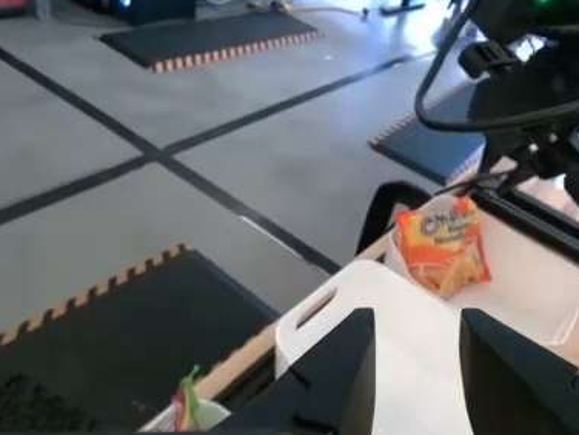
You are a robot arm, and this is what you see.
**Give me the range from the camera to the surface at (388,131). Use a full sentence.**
The range from the camera to the surface at (388,131) is 2.76m.

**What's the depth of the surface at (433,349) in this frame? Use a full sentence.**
The depth of the surface at (433,349) is 0.46m.

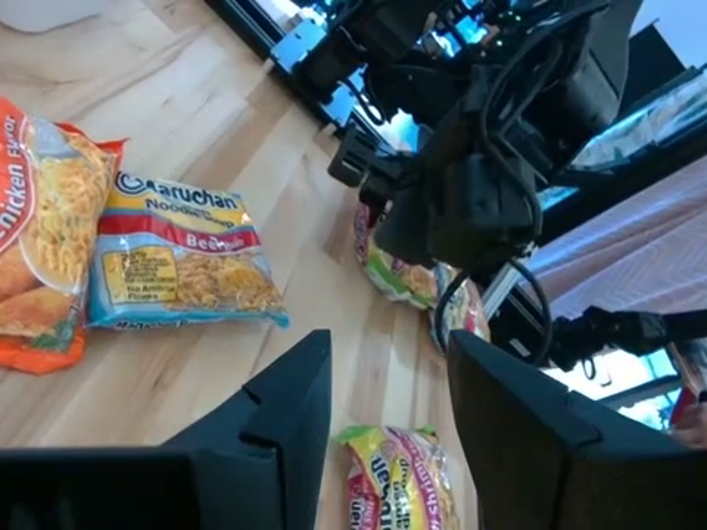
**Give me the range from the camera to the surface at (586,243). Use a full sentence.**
The range from the camera to the surface at (586,243) is 3.08m.

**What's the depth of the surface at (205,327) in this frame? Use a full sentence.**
The depth of the surface at (205,327) is 0.33m.

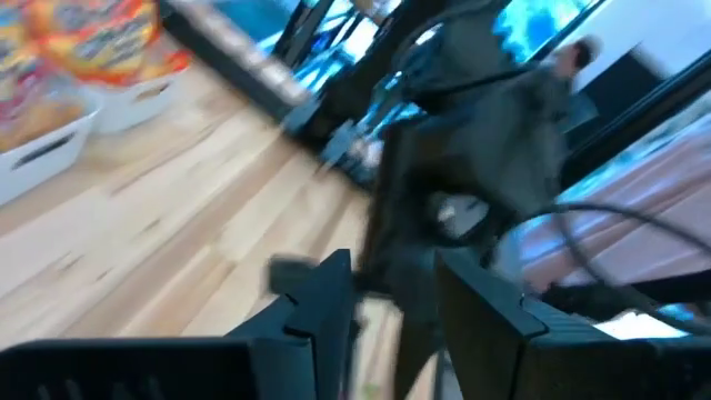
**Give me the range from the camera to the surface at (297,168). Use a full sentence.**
The range from the camera to the surface at (297,168) is 0.64m.

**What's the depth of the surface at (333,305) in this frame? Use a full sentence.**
The depth of the surface at (333,305) is 0.07m.

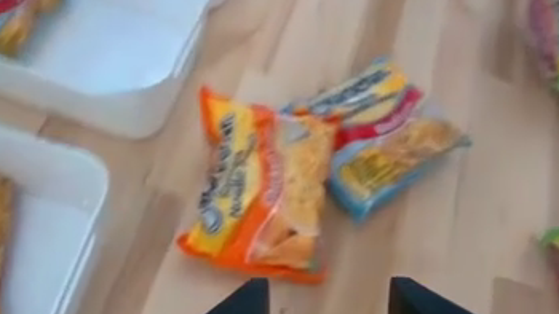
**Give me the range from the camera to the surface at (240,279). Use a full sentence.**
The range from the camera to the surface at (240,279) is 0.39m.

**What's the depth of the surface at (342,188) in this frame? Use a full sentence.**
The depth of the surface at (342,188) is 0.42m.

